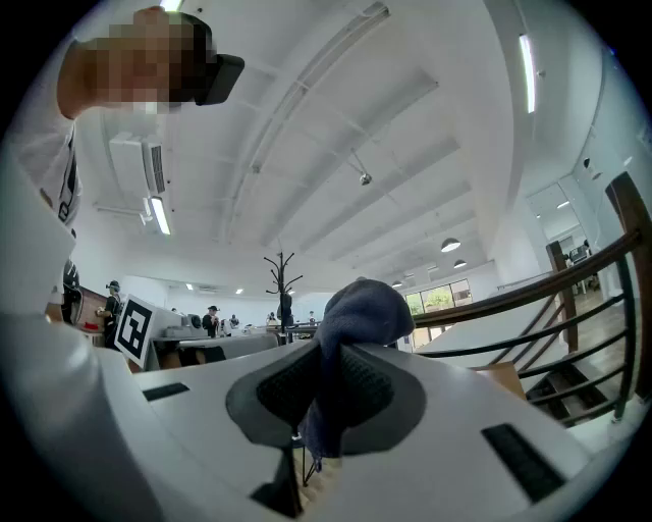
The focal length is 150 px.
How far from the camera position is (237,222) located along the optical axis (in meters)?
4.110

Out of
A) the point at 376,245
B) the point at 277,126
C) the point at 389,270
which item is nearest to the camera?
the point at 277,126

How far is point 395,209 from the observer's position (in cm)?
458.2

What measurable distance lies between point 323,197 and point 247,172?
2.005 metres

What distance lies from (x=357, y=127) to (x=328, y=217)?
106.31 inches

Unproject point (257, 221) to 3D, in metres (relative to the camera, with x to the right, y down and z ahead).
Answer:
(-2.108, -1.297, 4.311)

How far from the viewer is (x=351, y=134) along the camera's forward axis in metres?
2.477

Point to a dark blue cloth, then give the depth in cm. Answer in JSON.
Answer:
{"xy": [359, 312], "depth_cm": 10.7}

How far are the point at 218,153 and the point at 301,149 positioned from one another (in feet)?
5.396

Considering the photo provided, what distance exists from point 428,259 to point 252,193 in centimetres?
787.4

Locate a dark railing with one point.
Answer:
(569,280)

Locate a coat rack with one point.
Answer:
[280, 273]

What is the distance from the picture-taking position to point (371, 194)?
403.7cm

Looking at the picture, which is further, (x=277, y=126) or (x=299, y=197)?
(x=299, y=197)

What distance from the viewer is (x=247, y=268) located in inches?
213.98

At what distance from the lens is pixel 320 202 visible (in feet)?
13.478

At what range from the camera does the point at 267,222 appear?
14.698 ft

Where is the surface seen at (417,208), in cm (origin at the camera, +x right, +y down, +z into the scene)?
(295.8, -186.3, 451.1)

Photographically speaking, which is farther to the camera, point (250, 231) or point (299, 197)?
point (250, 231)

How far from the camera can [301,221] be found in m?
4.701
